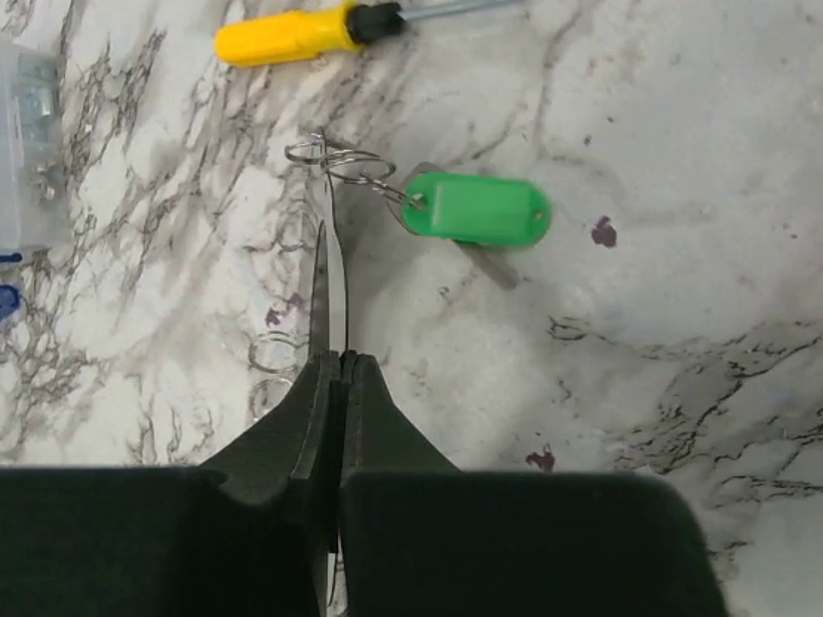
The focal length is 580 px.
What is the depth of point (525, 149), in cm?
19.7
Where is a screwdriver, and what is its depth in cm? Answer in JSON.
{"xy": [297, 34], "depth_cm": 23.5}
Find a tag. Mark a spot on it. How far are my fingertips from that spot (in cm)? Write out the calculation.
Where the fingertips would meet: pixel (346, 367), depth ≈ 14.9 cm
Tag: pixel (464, 208), depth ≈ 19.0 cm
Ahead = object depth − fingertip depth = 19.0 − 14.9 = 4.1 cm
Right of the fingertips ≈ 3.7 cm
Down from the fingertips ≈ -4.7 cm
Straight-line distance = √(ahead² + right² + down²) = √(4.1² + 3.7² + (-4.7)²) = 7.3 cm
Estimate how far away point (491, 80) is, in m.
0.20
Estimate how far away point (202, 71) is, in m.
0.29
